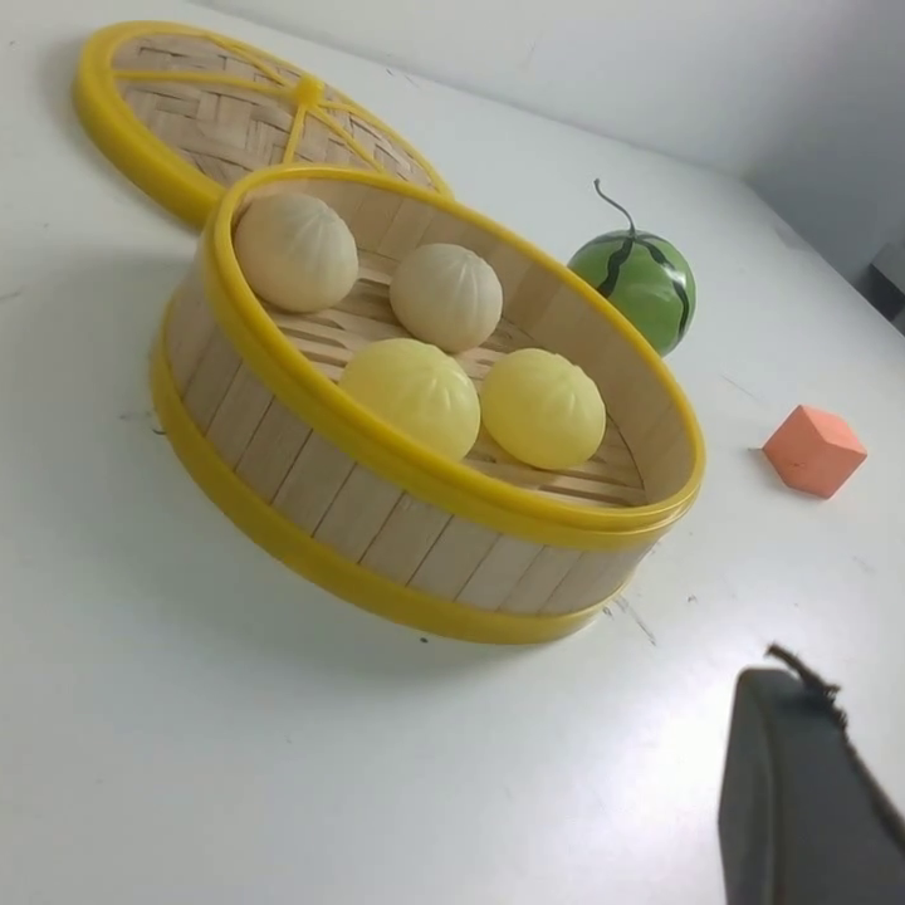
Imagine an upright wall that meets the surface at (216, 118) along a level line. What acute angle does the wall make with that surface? approx. 75°
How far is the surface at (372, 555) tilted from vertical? approx. 0°
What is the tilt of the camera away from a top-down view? approx. 60°
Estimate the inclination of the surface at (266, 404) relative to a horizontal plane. approx. 88°
